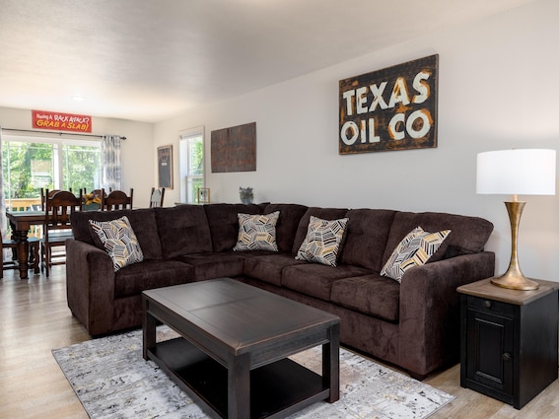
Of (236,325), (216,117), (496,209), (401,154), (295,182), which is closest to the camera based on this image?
(236,325)

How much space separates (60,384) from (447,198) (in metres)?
2.96

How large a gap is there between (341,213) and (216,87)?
2474 millimetres

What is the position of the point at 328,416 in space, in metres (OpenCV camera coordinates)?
(0.24, 1.01, 1.92)

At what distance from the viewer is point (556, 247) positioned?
2620mm

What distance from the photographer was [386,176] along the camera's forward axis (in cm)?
360

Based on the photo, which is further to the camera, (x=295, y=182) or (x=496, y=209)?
(x=295, y=182)

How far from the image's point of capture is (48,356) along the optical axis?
2.59m

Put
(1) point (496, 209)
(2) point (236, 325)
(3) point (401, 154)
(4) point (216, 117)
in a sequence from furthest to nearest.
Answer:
(4) point (216, 117) > (3) point (401, 154) > (1) point (496, 209) > (2) point (236, 325)

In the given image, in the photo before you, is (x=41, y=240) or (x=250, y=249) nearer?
(x=250, y=249)

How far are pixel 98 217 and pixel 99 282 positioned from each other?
82cm

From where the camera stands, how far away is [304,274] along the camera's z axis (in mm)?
3036

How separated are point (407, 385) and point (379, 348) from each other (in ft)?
0.97

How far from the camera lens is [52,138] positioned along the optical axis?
6603 millimetres

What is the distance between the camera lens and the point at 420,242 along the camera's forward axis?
2.63 m

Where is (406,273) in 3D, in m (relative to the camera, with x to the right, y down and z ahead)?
(0.74, 0.37, 2.31)

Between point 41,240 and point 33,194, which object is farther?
point 33,194

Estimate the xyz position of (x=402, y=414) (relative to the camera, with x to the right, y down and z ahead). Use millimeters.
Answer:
(605, 1007, 1940)

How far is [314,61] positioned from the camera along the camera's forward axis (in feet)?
12.8

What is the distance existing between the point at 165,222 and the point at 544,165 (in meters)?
3.11

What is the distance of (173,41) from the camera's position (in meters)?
3.32

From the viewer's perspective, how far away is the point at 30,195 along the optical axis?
21.1ft

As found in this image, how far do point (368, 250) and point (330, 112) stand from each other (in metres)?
1.63
